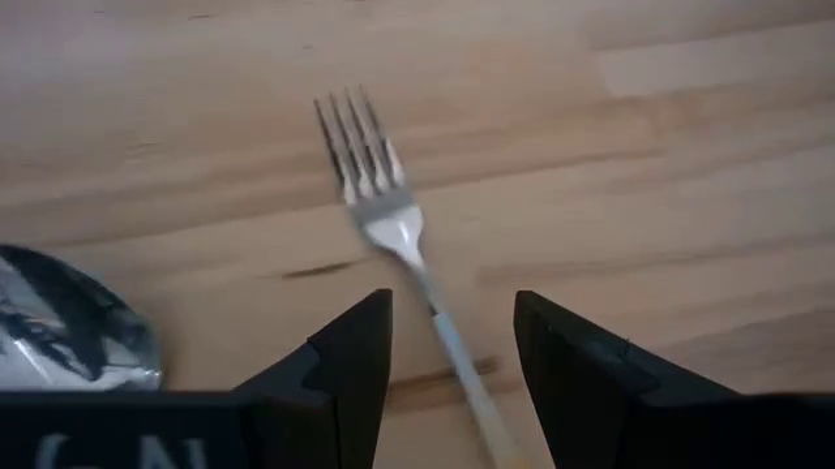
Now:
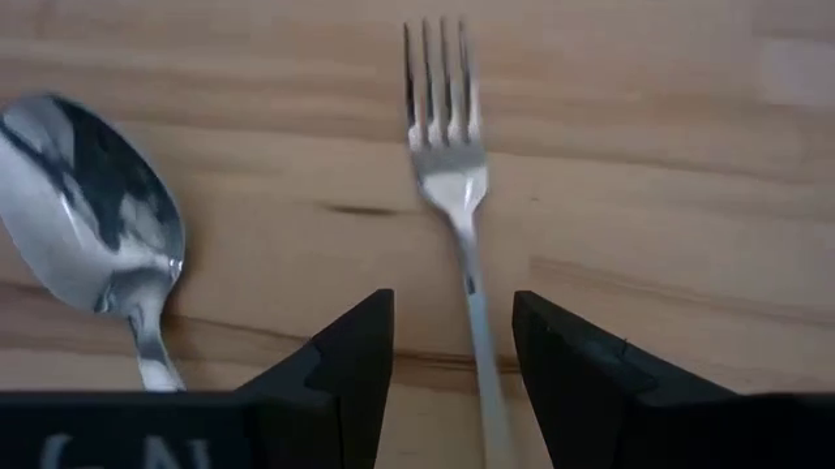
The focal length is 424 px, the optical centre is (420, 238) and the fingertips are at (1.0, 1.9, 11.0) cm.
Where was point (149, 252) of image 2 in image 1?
[122, 370]
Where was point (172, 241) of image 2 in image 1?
[148, 349]
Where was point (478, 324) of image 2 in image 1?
[451, 339]
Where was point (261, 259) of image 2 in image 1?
[236, 341]
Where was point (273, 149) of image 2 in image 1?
[224, 237]
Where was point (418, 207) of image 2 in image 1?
[367, 254]
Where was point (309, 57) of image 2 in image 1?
[237, 147]
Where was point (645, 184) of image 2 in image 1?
[548, 184]
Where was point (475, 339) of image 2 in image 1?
[452, 352]
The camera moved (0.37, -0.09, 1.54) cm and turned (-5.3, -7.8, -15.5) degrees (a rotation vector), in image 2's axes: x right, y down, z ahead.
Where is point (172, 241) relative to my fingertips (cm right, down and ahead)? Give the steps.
Same point in image 1: (148, 349)
Lens distortion: small
Without the rotation = (148, 349) rotated by (5.3, 7.8, 15.5) degrees = (213, 239)
Parallax in x = 213 - 172 = 41 px
Pixels from centre = 213 - 420 = -207 px
Depth = (focal length * move right - pixels from centre * move ahead) / parallax = (424 * 0.37 - (-207) * 1.54) / 41 = (156.88 - (-318.78)) / 41 = 475.66 / 41 = 11.6 cm
Right of the camera = (x - centre x) * depth / focal length = (172 - 420) * 11.6 / 424 = -6.8 cm
Down from the camera = (y - centre y) * depth / focal length = (241 - 238) * 11.6 / 424 = 0.1 cm
Offset = (right, down, depth) - fingertips = (-6.8, 0.1, 11.6) - (1.0, 1.9, 11.0) = (-7.8, -1.8, 0.6) cm
Between the fingers? no
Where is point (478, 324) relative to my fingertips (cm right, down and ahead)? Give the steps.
Same point in image 1: (451, 339)
Lens distortion: small
Without the rotation = (451, 339) rotated by (5.3, 7.8, 15.5) degrees = (485, 312)
Parallax in y = 312 - 324 = -12 px
Pixels from centre = 312 - 238 = 74 px
Depth = (focal length * move down - pixels from centre * move ahead) / parallax = (424 * (-0.09) - 74 * 1.54) / (-12) = (-38.16 - 113.96) / (-12) = -152.12 / (-12) = 12.7 cm
Right of the camera = (x - centre x) * depth / focal length = (478 - 420) * 12.7 / 424 = 1.7 cm
Down from the camera = (y - centre y) * depth / focal length = (324 - 238) * 12.7 / 424 = 2.6 cm
Offset = (right, down, depth) - fingertips = (1.7, 2.6, 12.7) - (1.0, 1.9, 11.0) = (0.7, 0.7, 1.7) cm
Between the fingers? maybe
